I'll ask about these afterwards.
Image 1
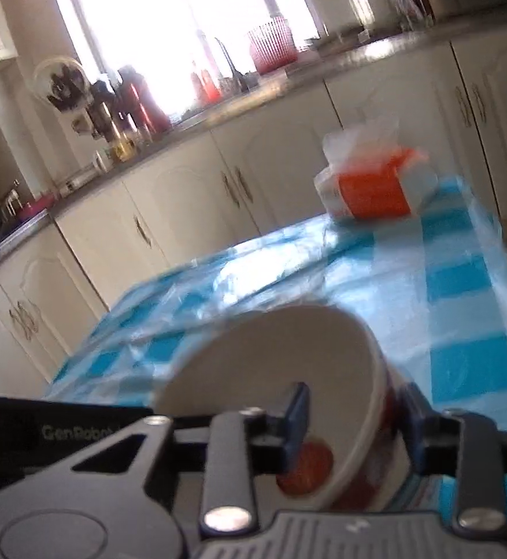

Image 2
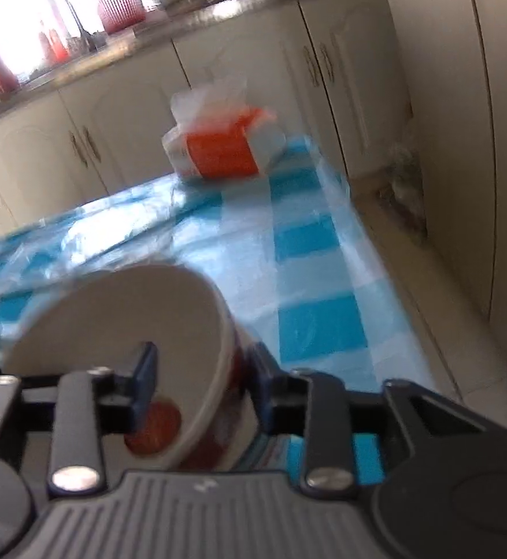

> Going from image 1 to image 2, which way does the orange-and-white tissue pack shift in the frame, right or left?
Left.
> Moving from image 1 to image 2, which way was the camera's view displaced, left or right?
Right.
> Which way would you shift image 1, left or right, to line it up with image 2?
Left.
